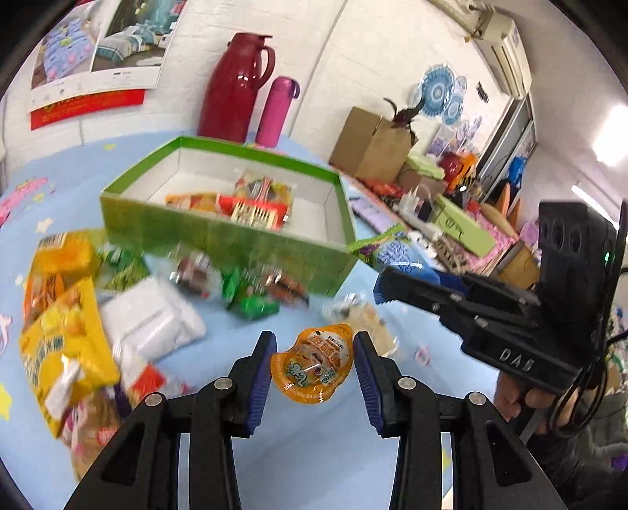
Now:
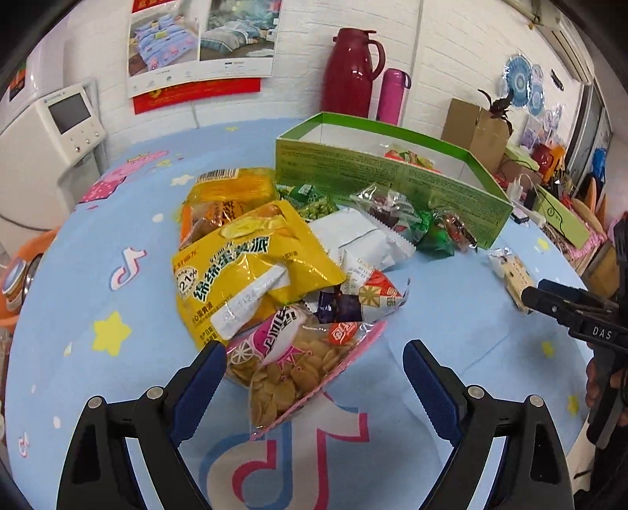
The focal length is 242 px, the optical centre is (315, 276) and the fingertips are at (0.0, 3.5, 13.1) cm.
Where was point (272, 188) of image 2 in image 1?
[91, 255]
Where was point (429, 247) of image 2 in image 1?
[240, 311]
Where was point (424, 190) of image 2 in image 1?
[243, 243]
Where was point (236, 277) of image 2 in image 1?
[49, 371]
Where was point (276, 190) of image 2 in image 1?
[96, 255]
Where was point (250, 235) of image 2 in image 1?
[53, 332]
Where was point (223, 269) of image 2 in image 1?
[42, 363]
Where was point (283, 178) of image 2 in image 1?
[110, 234]
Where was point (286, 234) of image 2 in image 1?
[75, 332]
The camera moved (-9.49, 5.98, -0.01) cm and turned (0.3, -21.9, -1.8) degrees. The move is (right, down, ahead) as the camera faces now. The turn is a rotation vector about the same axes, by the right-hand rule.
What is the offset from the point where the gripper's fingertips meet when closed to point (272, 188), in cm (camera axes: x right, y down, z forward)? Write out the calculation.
Match in image 1: (91, 255)
Lens distortion: significant, but it mostly cancels in the depth
With the camera's turn undone = (91, 255) rotated by (-0.3, 21.9, 1.8) degrees = (223, 256)
Disparity in y = 256 - 188 = 68 px
Pixels from centre = 256 - 276 = -20 px
Depth = (focal length · move down - pixels from centre · move ahead) / disparity = (242 · 5.98 - (-20) · (-0.01)) / 68 = (1447.16 - 0.2) / 68 = 1446.96 / 68 = 21.3 cm
Right of the camera ≈ -4.0 cm
Down from the camera ≈ -8.1 cm
From the fingertips = (right, down, depth) - fingertips = (-4.0, -8.1, 21.3) - (0.0, 3.5, 13.1) = (-4.0, -11.6, 8.2) cm
Between the fingers? no
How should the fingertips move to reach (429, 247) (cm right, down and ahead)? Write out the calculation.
Match in image 1: (240, 311)
Lens distortion: too large to triangulate
Estimated depth ≈ 21.0 cm
Right of the camera ≈ 10.8 cm
Down from the camera ≈ -2.7 cm
From the fingertips = (right, down, depth) - fingertips = (10.8, -2.7, 21.0) - (0.0, 3.5, 13.1) = (10.8, -6.2, 7.9) cm
Between the fingers? no
